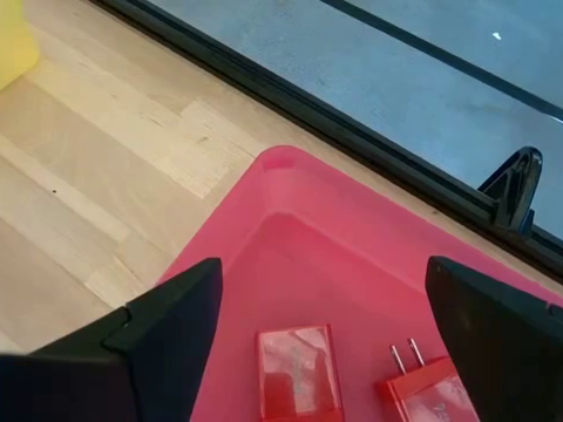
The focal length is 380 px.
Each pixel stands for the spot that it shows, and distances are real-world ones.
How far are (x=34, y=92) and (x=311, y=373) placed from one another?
308 millimetres

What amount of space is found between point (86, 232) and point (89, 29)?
0.203 m

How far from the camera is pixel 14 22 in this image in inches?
11.52

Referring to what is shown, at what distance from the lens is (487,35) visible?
1.468 metres

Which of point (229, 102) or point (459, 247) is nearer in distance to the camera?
point (459, 247)

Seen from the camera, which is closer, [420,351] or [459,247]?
[459,247]

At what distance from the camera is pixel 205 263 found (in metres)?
0.101

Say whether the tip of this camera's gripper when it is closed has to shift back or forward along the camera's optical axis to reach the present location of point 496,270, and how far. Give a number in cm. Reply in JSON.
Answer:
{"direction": "forward", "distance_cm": 9.8}

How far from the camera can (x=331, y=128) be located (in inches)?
11.81

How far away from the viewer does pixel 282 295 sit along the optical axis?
0.256 m

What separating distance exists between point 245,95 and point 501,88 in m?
1.369

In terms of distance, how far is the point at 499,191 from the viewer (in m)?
0.286

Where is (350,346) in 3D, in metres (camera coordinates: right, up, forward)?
(0.044, -0.087, 0.243)

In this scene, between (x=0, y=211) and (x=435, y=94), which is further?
(x=435, y=94)

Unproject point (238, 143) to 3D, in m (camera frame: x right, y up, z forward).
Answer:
(-0.034, 0.054, 0.307)

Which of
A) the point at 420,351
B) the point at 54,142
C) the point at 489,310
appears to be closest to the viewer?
the point at 489,310

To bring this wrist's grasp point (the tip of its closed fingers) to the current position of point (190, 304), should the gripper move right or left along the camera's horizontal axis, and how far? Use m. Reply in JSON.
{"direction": "left", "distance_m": 0.033}

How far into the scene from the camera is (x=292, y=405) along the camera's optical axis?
0.201 meters

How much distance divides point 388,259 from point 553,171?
4.049 ft

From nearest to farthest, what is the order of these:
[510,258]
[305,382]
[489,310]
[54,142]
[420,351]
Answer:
[489,310] → [305,382] → [420,351] → [510,258] → [54,142]

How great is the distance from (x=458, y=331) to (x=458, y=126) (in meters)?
1.306

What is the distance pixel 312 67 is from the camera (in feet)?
4.285

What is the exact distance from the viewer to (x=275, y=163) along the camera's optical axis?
0.234 m

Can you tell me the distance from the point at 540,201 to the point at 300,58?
90.7cm

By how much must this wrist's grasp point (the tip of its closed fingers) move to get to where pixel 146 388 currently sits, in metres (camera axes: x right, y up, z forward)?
(-0.037, -0.011, -0.044)

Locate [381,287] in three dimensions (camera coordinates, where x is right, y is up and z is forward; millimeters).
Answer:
(69, -53, 261)

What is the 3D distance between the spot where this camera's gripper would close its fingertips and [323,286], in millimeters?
155
